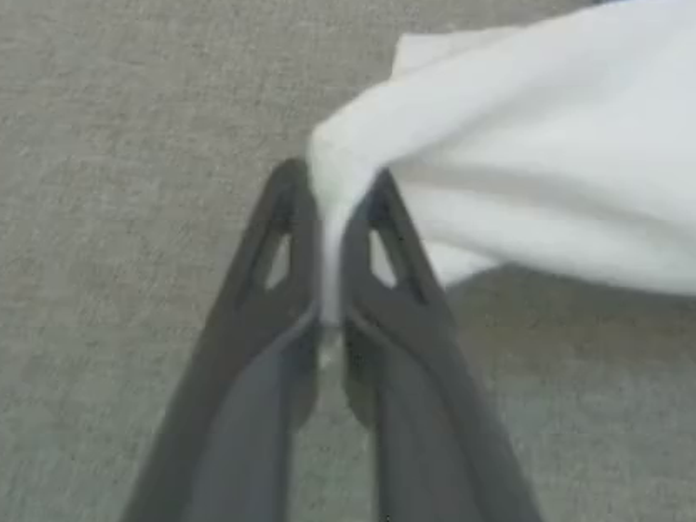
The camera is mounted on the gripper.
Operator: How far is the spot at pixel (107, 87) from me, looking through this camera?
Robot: 197 millimeters.
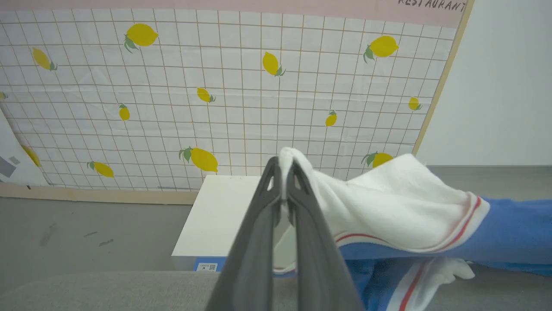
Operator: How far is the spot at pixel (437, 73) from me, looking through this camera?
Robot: 514 millimeters.
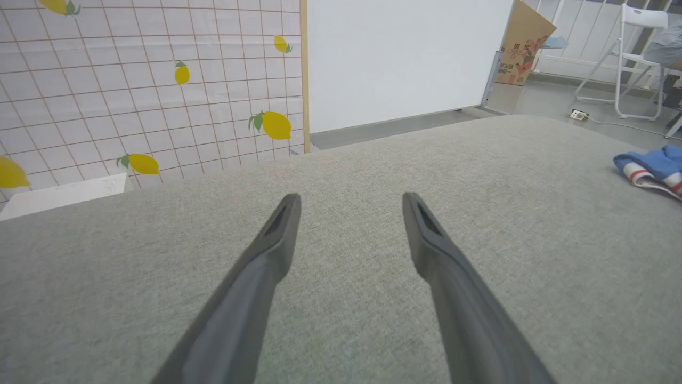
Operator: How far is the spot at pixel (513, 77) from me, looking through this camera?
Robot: 2121 millimeters.
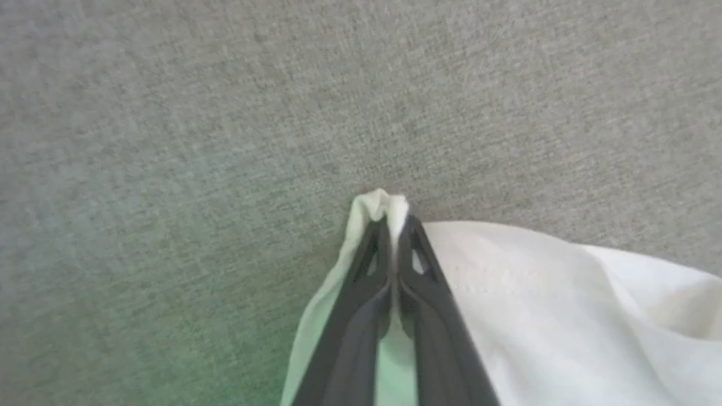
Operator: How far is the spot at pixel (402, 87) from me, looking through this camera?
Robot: 104 millimeters.
